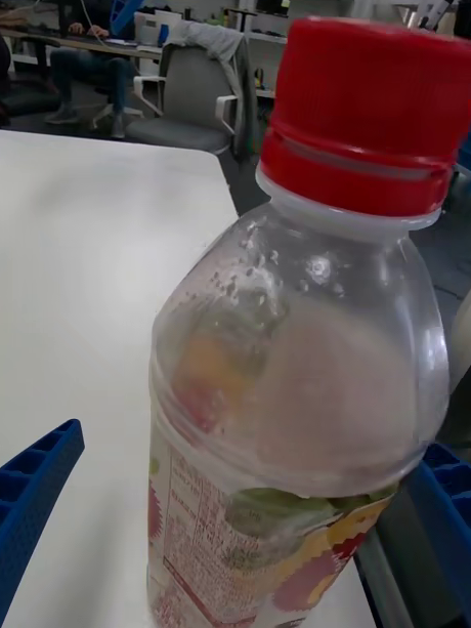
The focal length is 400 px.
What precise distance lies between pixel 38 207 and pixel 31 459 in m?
0.42

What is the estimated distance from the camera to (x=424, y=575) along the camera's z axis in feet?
1.05

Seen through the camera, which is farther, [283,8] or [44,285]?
[283,8]

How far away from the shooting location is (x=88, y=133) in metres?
3.36

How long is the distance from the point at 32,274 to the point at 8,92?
235.2cm

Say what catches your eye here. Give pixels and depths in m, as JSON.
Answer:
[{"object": "bottle", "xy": [300, 374], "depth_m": 0.070}]

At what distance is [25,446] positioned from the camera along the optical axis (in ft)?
0.76

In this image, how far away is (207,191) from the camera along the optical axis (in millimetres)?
580

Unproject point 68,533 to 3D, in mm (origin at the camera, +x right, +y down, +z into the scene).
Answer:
(-83, 108, 197)

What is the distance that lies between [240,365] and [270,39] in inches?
210.97

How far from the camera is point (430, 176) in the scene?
2.45 inches

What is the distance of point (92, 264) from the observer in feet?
1.27

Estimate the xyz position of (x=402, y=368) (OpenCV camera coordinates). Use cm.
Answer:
(3.1, 1.0, 7.4)

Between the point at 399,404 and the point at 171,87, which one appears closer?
the point at 399,404

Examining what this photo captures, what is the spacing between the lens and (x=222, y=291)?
0.251 feet

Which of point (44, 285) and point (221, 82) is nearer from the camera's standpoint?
point (44, 285)

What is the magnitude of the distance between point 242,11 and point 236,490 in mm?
5170

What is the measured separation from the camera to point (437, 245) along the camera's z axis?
100.25 inches
